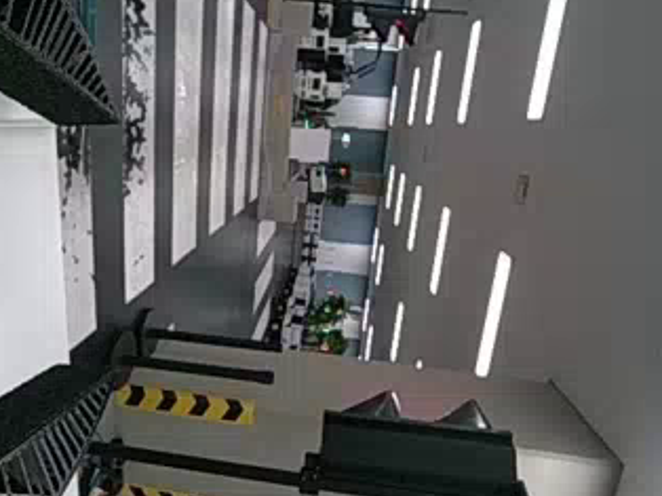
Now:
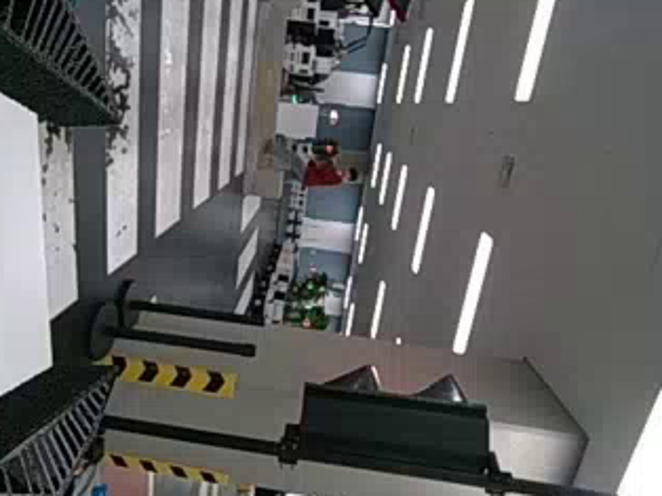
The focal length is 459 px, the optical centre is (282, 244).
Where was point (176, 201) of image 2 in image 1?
[191, 229]
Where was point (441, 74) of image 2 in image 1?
[452, 95]
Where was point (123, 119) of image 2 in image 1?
[139, 150]
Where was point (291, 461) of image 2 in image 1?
[313, 492]
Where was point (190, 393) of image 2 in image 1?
[209, 422]
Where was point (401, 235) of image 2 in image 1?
[418, 256]
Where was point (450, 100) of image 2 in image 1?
[461, 120]
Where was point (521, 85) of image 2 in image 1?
[533, 103]
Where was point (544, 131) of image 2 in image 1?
[559, 149]
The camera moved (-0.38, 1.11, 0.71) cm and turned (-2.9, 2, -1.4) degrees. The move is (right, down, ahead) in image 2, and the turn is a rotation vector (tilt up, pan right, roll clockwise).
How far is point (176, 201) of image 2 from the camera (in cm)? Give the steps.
Match in image 1: (191, 229)
Lens distortion: small
Corrected for the turn = (191, 229) rotated by (2.9, -2, 1.4) degrees = (175, 203)
Shift in y = 203 - 201 = 2 px, too small to triangulate
Depth: about 364.8 cm
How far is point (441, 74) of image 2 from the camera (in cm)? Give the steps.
Match in image 1: (452, 95)
Lens distortion: small
Corrected for the turn = (452, 95) rotated by (2.9, -2, 1.4) degrees = (441, 75)
Shift in y = 75 - 74 = 1 px, too small to triangulate
Depth: about 669.6 cm
